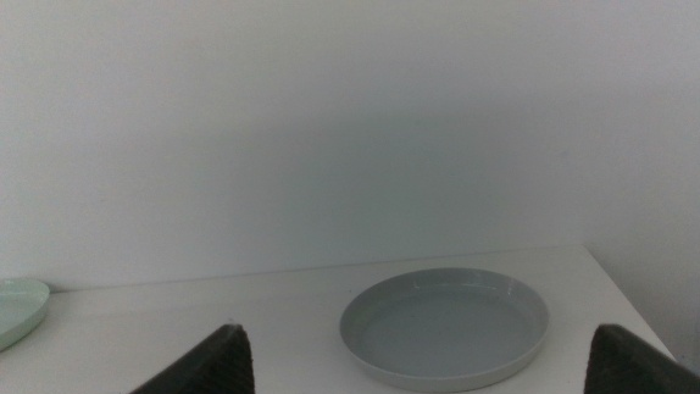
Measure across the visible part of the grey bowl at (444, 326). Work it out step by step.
Real span ≈ 18.1 cm
Edges: (340, 329), (546, 329)
Span in the image = 546 − 340 = 206 px
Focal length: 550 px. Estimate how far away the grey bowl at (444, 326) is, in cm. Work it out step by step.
Distance from the camera = focal length × real span ÷ span in the image = 550 × 18.1 ÷ 206 = 48.3 cm
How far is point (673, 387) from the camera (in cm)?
8.9
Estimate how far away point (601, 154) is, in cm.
61.2
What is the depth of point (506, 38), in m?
0.57
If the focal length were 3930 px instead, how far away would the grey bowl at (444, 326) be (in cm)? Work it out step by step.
Distance from the camera = focal length × real span ÷ span in the image = 3930 × 18.1 ÷ 206 = 345.3 cm
